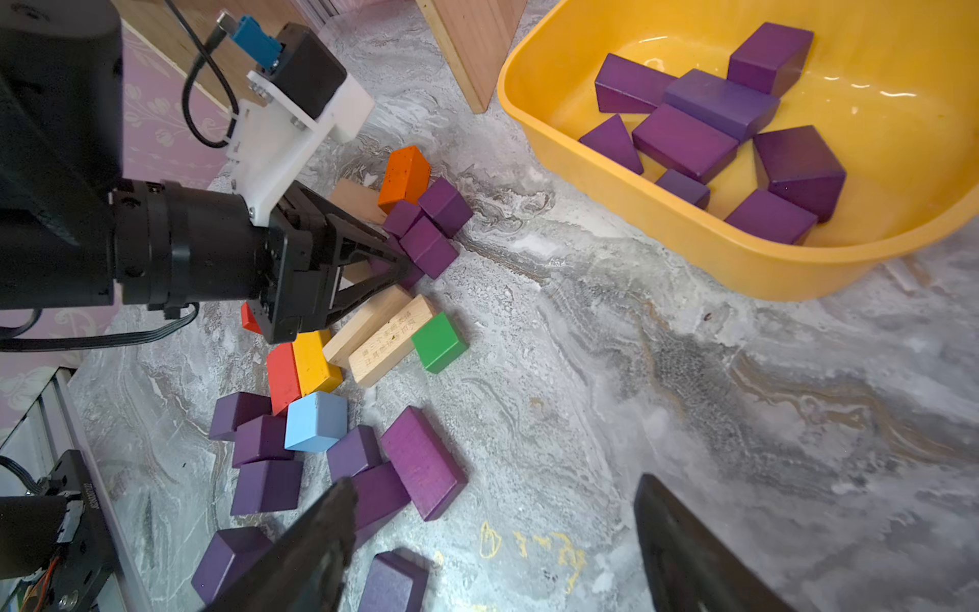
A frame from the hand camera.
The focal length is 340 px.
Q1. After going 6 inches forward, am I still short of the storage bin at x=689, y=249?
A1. Nope.

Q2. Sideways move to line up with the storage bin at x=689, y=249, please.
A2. Right by 4.1 inches.

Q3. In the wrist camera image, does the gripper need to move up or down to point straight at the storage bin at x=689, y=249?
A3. Up.

